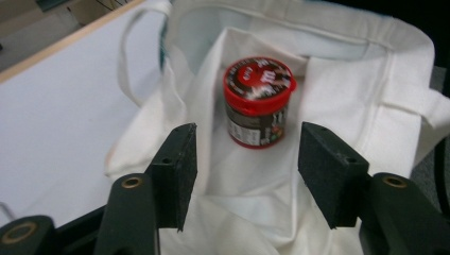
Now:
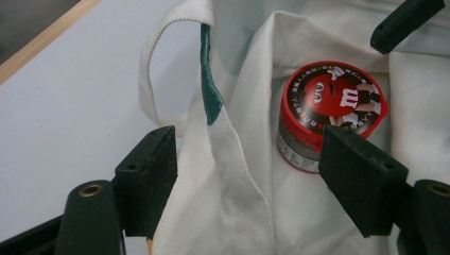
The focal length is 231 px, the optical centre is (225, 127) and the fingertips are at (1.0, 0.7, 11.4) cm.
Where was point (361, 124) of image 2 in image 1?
[274, 93]
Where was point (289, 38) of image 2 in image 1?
[240, 48]
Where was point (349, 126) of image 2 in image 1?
[266, 93]
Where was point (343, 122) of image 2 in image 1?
[261, 91]
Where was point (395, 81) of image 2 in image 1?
[309, 78]
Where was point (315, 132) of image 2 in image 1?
[242, 97]
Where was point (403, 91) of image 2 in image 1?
[313, 84]
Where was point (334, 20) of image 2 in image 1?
[271, 36]
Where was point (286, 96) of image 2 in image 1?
[225, 76]
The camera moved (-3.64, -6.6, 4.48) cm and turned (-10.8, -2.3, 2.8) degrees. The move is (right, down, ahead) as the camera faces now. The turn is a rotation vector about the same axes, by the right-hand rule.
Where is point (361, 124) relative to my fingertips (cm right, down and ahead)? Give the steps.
In image 1: (274, 93)
Lens distortion: small
With the camera's turn undone = (274, 93) rotated by (10.8, 2.3, -2.8) degrees = (284, 43)
Disparity in y = 43 − 124 = -81 px
Pixels from centre = 43 − 127 = -84 px
Depth = (focal length × move down − pixels from centre × move ahead) / disparity = (231 × (-6.6) − (-84) × 4.48) / (-81) = (-1524.6 − (-376.32)) / (-81) = -1148.28 / (-81) = 14.2 cm
Right of the camera = (x − centre x) × depth / focal length = (361 − 225) × 14.2 / 231 = 8.4 cm
Down from the camera = (y − centre y) × depth / focal length = (124 − 127) × 14.2 / 231 = -0.2 cm
From the fingertips = (right, down, depth) − fingertips = (8.4, -0.2, 14.2) − (1.0, 0.7, 11.4) = (7.4, -0.9, 2.8) cm
Would the fingertips close on that exact spot? no
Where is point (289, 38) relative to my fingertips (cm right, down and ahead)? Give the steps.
In image 1: (240, 48)
Lens distortion: small
With the camera's turn undone = (240, 48) rotated by (10.8, 2.3, -2.8) degrees = (246, -6)
Disparity in y = -6 − 38 = -44 px
Pixels from centre = -6 − 127 = -133 px
Depth = (focal length × move down − pixels from centre × move ahead) / disparity = (231 × (-6.6) − (-133) × 4.48) / (-44) = (-1524.6 − (-595.84)) / (-44) = -928.76 / (-44) = 21.1 cm
Right of the camera = (x − centre x) × depth / focal length = (289 − 225) × 21.1 / 231 = 5.8 cm
Down from the camera = (y − centre y) × depth / focal length = (38 − 127) × 21.1 / 231 = -8.1 cm
From the fingertips = (right, down, depth) − fingertips = (5.8, -8.1, 21.1) − (1.0, 0.7, 11.4) = (4.8, -8.8, 9.7) cm
Would the fingertips close on that exact spot? no
